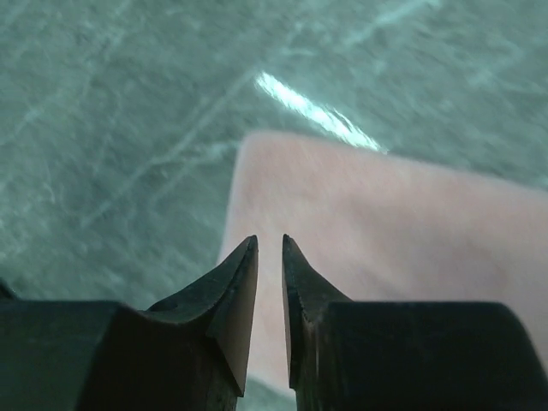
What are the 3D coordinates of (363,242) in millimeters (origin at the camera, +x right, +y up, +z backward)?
(60, -28, -246)

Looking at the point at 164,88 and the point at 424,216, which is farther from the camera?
the point at 164,88

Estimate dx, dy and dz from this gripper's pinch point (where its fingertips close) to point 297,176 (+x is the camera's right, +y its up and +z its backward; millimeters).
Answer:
(18, 39, -111)

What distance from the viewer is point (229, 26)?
27.7 centimetres

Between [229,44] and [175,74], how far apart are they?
5.6 centimetres

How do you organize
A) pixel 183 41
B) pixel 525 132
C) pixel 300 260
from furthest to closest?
1. pixel 183 41
2. pixel 525 132
3. pixel 300 260

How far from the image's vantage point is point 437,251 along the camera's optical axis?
0.756 feet

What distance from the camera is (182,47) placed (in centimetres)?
29.1

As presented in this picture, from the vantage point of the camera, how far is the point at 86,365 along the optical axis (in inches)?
1.19

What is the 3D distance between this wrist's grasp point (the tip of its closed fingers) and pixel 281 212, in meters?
0.12

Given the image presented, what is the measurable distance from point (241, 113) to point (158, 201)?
0.358 feet

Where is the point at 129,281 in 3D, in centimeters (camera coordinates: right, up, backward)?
(-14.1, -7.3, -31.4)

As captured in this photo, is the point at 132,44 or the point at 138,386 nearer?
the point at 138,386

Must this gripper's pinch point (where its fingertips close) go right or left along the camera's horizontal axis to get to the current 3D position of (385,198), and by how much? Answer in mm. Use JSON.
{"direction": "right", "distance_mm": 80}

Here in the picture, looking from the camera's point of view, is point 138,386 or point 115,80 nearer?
point 138,386

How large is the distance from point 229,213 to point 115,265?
132 mm

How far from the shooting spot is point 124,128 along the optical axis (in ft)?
1.02

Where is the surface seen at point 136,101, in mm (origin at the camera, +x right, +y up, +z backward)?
(-132, 94, -307)

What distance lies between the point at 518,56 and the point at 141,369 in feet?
0.88

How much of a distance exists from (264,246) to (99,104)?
21.3cm

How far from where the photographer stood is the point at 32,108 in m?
0.35

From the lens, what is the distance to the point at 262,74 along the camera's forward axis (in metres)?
0.27

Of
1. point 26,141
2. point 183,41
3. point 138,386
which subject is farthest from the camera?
point 26,141

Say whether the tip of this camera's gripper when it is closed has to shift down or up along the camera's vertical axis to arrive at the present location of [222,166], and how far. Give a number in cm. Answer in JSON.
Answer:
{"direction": "up", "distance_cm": 4.9}

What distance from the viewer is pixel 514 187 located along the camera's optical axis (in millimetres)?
216

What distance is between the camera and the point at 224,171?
28.1cm

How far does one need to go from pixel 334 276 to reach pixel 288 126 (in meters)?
0.12
